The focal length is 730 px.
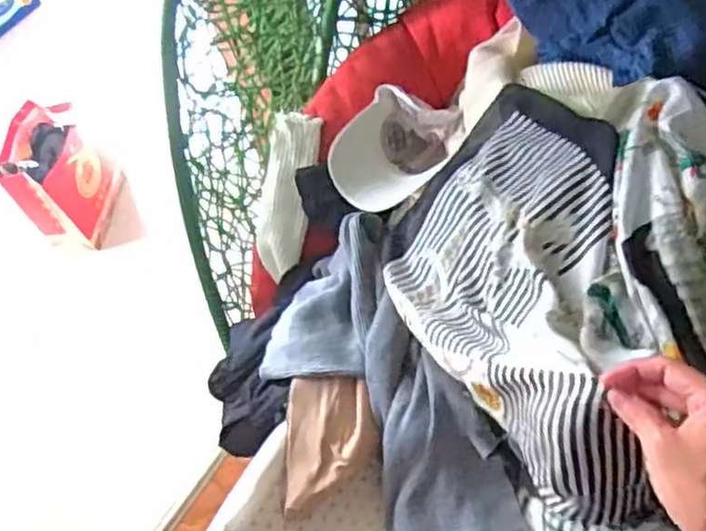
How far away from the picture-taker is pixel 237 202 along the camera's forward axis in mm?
1082

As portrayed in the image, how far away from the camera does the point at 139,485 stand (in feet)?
7.077

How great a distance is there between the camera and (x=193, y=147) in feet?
3.254

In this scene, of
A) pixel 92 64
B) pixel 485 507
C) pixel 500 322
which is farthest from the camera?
pixel 92 64

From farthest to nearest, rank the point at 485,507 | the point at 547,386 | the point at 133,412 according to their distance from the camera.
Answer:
the point at 133,412 → the point at 485,507 → the point at 547,386

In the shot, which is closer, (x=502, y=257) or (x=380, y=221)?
(x=502, y=257)

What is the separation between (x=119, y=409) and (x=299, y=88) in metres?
1.391

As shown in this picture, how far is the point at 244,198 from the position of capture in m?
1.088

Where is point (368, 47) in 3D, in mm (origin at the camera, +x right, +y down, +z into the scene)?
(21, -311, 1034)

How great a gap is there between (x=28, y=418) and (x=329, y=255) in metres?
1.362

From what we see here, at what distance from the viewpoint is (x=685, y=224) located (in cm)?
65.7

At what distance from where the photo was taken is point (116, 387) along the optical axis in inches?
84.81

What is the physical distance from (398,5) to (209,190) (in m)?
0.391

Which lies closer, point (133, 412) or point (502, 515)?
point (502, 515)

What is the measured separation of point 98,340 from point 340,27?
1.421 m

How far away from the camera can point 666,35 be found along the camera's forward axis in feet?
2.688

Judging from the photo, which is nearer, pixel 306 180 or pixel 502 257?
pixel 502 257

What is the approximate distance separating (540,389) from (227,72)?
23.96 inches

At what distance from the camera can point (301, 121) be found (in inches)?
41.42

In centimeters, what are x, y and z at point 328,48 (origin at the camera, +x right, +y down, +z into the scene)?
(-3.7, -32.5, 108.5)

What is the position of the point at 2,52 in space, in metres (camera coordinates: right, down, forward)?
(-1.109, -0.671, 2.233)

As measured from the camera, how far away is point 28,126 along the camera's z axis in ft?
5.482

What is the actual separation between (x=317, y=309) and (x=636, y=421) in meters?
0.484
